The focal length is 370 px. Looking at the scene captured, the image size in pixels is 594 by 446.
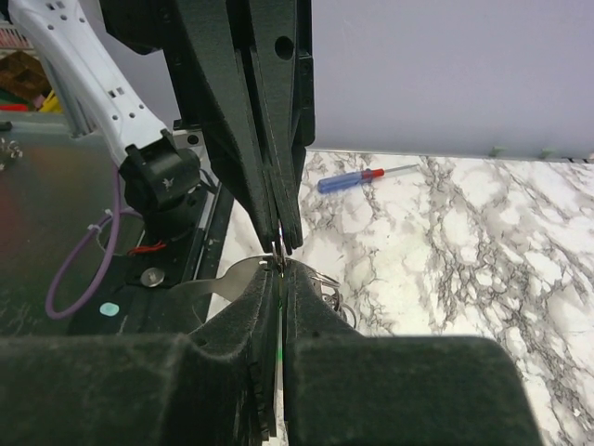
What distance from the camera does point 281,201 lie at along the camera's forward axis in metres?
0.144

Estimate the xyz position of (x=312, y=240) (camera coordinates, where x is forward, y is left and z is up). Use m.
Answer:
(0.529, -0.018, -0.021)

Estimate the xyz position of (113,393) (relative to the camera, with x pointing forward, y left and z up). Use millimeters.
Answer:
(30, 16, -14)

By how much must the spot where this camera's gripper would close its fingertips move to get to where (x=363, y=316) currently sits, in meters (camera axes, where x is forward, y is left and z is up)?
(0.292, -0.083, -0.091)

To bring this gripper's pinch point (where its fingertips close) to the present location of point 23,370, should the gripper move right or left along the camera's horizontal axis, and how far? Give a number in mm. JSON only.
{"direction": "left", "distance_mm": 18}

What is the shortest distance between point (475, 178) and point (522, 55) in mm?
225

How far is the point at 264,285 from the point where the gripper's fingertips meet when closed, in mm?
33

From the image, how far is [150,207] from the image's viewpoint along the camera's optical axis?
1.455ft

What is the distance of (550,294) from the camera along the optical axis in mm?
473

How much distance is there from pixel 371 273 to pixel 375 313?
6.2cm

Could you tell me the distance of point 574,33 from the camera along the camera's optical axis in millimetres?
599

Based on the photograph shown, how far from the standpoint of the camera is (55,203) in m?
0.565

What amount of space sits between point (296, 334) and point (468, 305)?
0.442 metres

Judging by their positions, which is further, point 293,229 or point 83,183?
point 83,183

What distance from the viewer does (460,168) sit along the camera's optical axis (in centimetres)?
66.9

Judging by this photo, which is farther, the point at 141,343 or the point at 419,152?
the point at 419,152

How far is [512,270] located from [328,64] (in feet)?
1.470

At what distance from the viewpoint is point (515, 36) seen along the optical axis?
0.603 meters

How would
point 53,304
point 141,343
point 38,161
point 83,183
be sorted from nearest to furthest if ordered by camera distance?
1. point 141,343
2. point 53,304
3. point 83,183
4. point 38,161

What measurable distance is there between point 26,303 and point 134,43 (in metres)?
0.422

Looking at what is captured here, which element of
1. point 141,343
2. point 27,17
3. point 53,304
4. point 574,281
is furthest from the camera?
point 574,281

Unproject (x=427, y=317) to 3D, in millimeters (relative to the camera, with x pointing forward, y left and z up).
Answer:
(443, -156, -112)

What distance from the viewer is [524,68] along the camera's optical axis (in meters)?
0.638

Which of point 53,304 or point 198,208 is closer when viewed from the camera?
point 53,304

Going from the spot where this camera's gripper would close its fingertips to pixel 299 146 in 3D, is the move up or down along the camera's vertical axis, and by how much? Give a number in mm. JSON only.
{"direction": "up", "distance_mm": 63}

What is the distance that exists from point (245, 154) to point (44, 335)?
0.406 m

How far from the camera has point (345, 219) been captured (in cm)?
56.2
